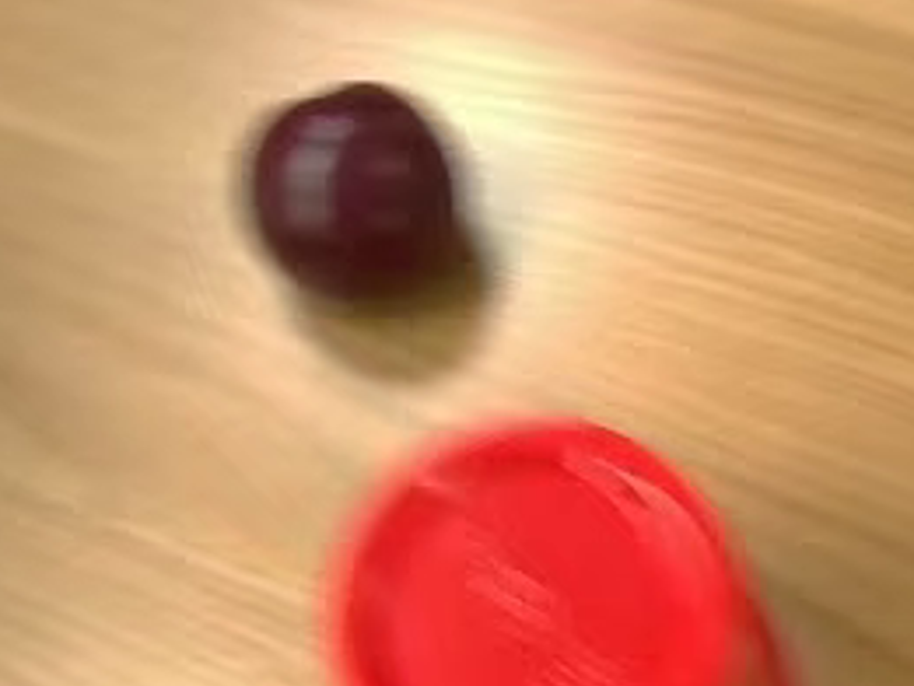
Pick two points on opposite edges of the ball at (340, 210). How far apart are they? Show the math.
True span: about 4.9 cm
Edges: (255, 234), (457, 178)
Span in pixels = sqrt((457 - 255)^2 + (234 - 178)^2) = 210 px
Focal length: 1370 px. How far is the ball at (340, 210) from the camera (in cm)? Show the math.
Distance = focal length * true span / span in pixels = 1370 * 4.9 / 210 = 32.0 cm
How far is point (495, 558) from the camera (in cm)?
20.3
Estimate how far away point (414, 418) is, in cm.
33.5
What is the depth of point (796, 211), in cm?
34.5
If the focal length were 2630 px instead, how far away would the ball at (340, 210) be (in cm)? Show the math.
Distance = focal length * true span / span in pixels = 2630 * 4.9 / 210 = 61.4 cm
